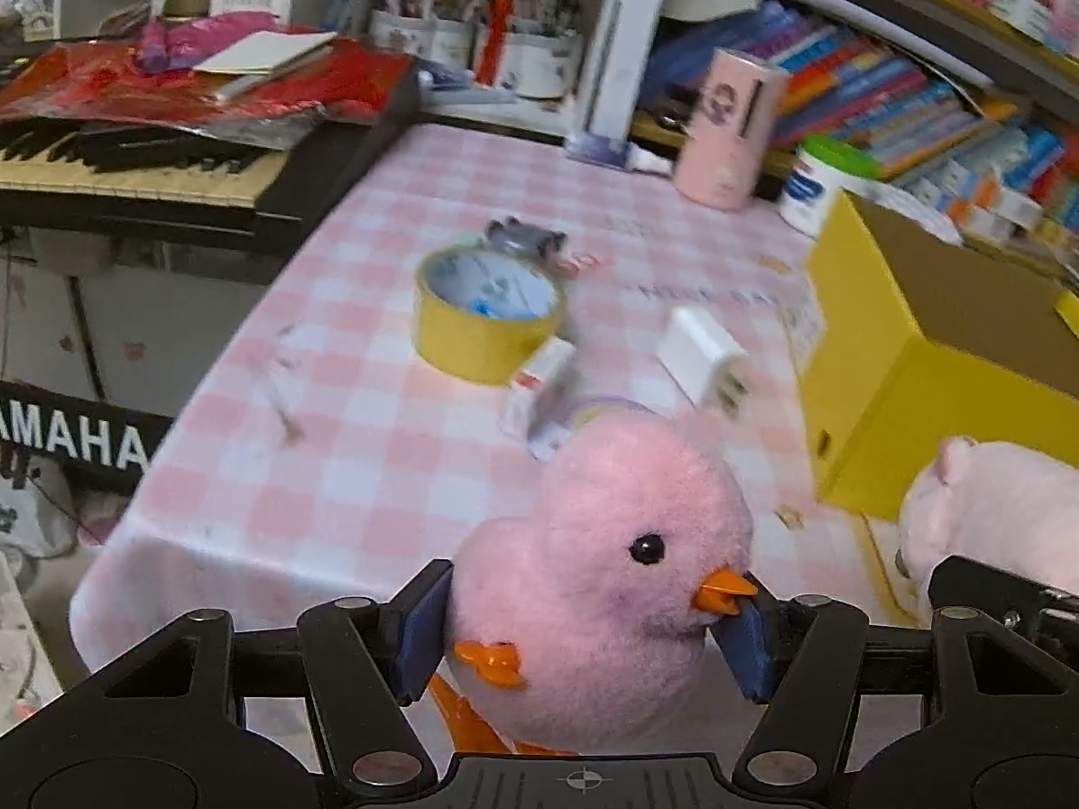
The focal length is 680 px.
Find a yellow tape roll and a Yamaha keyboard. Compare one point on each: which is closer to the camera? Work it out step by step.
Yellow tape roll: pixel (486, 319), depth ≈ 35.3 cm
Yamaha keyboard: pixel (89, 166), depth ≈ 45.5 cm
Comparison: 35.3 < 45.5
Closer to the camera: yellow tape roll
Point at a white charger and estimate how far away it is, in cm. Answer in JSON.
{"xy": [703, 355], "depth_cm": 38.7}
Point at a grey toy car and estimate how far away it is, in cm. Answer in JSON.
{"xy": [527, 238], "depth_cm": 42.3}
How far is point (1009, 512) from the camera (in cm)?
16.4
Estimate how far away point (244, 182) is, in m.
0.47
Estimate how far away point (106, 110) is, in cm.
44.6
